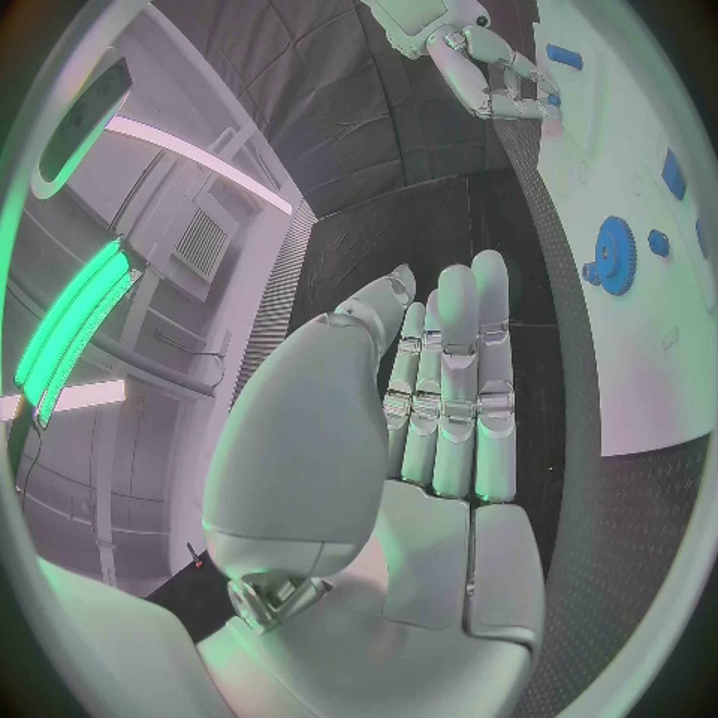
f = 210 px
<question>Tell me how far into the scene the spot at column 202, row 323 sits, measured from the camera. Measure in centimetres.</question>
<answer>167 centimetres</answer>
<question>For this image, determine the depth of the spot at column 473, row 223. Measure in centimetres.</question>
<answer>77 centimetres</answer>
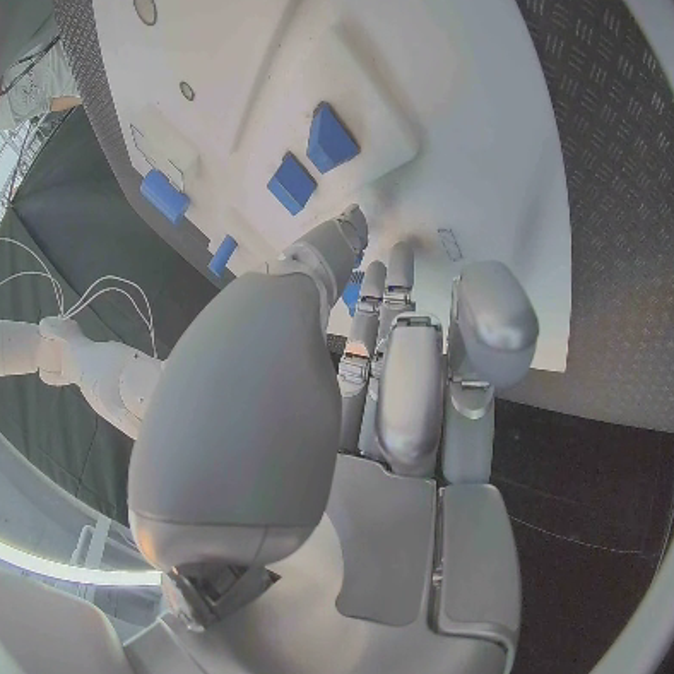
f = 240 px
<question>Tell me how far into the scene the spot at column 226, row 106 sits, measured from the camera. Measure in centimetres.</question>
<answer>10 centimetres</answer>
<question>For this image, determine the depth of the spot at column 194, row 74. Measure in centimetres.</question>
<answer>8 centimetres</answer>
